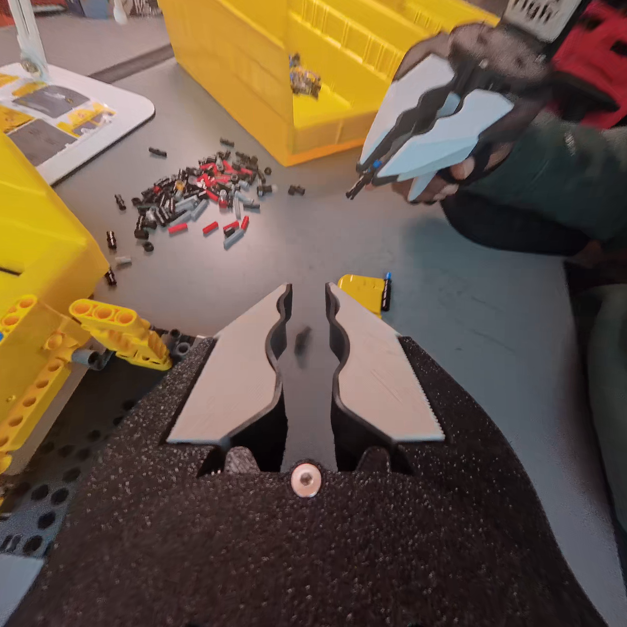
Ranking the spot at <534, 348> and the spot at <587, 240> by depth, the farther comes out as the spot at <587, 240>.
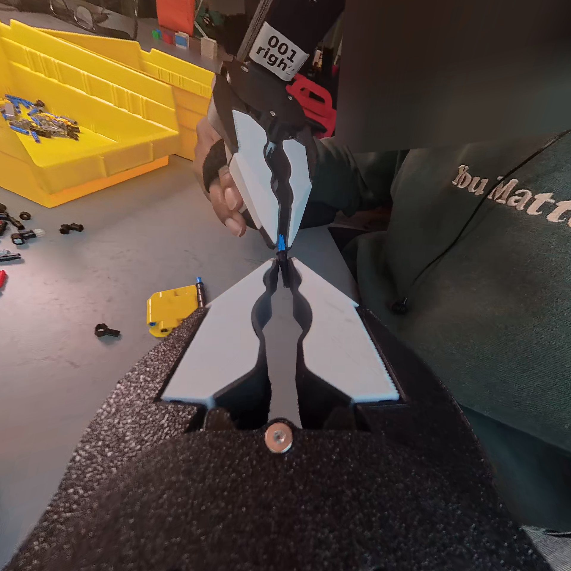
Ranking the spot at <170, 127> and the spot at <359, 356> by depth, the farther comes out as the spot at <170, 127>.
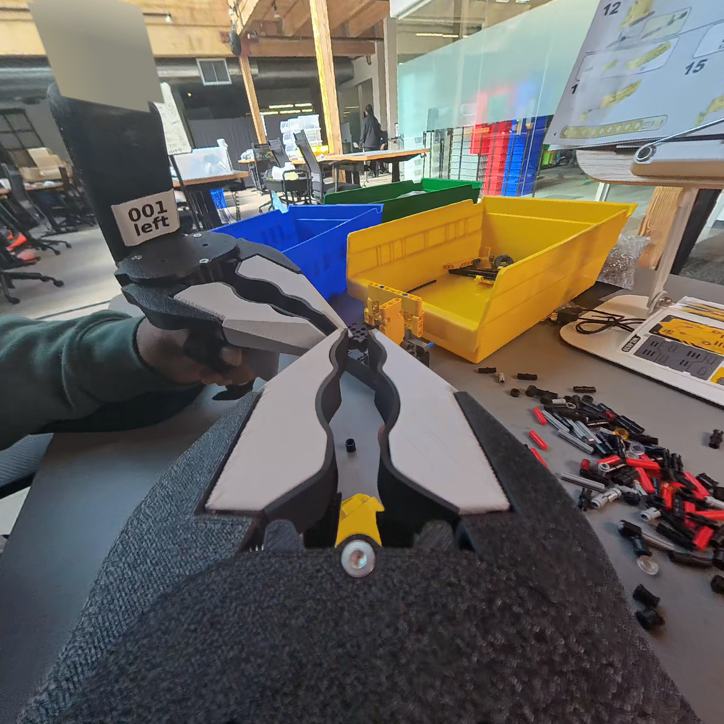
Ranking the spot at <201, 178> and the spot at <72, 300> by depth, the farther comes out as the spot at <72, 300>.
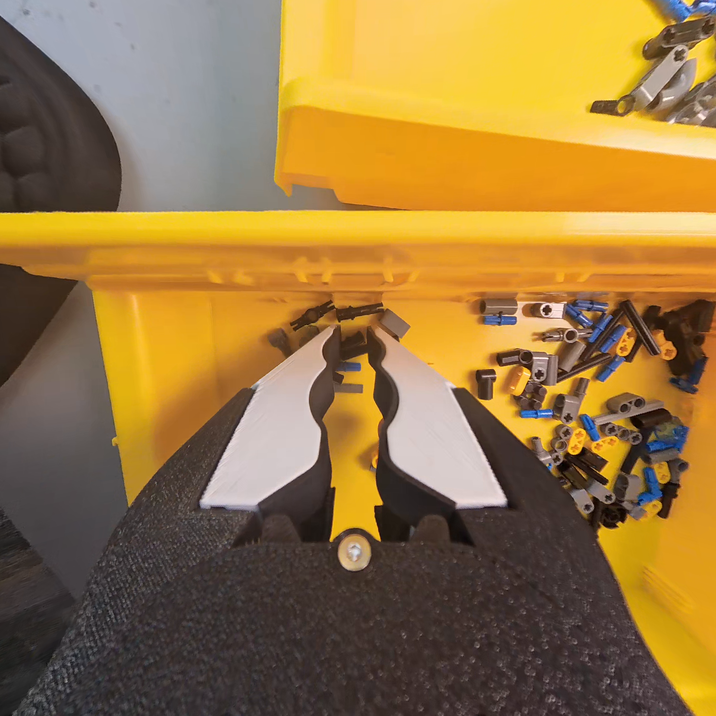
Ranking the spot at <18, 116> and the spot at <637, 341> by depth, the farther comes out as the spot at <637, 341>.
